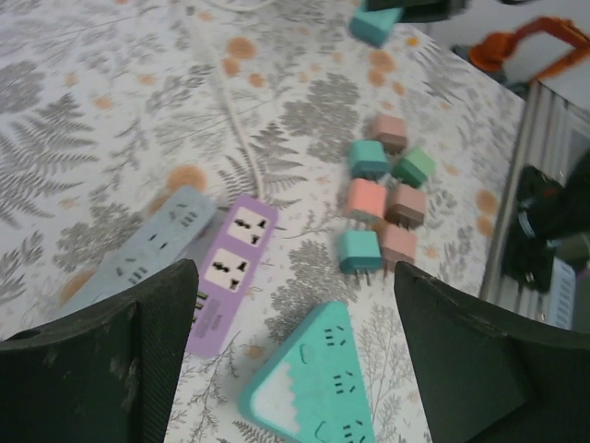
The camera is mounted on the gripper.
Is the plug at 388,129 leftward or rightward of the gripper?
right
Is the teal plastic block at 306,396 leftward or rightward of the gripper?
right
If the end effector travels 140 mm straight along where it's pointed, does it stop short of the plug at 388,129? Answer yes or no.
yes
